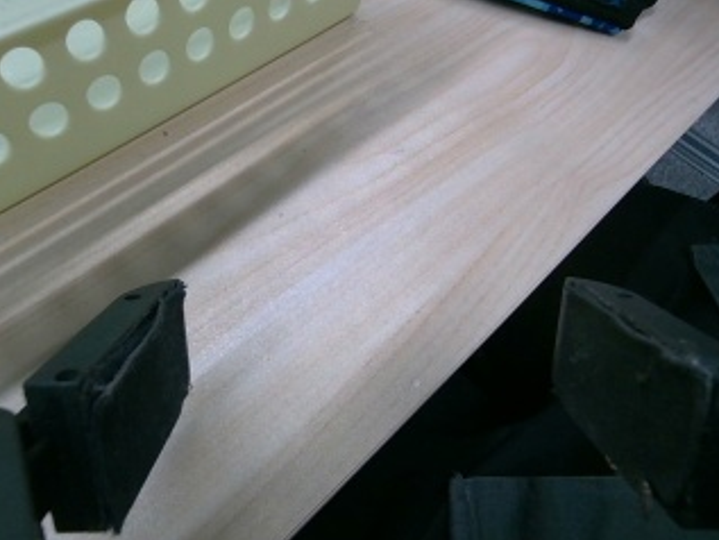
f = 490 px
Prompt: between pixel 649,429 and pixel 189,479 which is further from camera
Response: pixel 189,479

Prompt: camera to pixel 250,416 distance pls
Response: around 4.3 inches

Prompt: How far are pixel 404,357 and pixel 189,479 from each other?
Response: around 2.2 inches

Prompt: Which is nearer in depth, pixel 69,130 or pixel 686,37?
Response: pixel 69,130

Prompt: If you stretched a string from pixel 686,37 straight to pixel 579,366, how long would it be?
Response: around 7.8 inches

Prompt: Compute the depth of pixel 579,366 in camera coordinates.
Response: around 3.4 inches

Prompt: please estimate depth for pixel 404,357
Response: around 4.8 inches

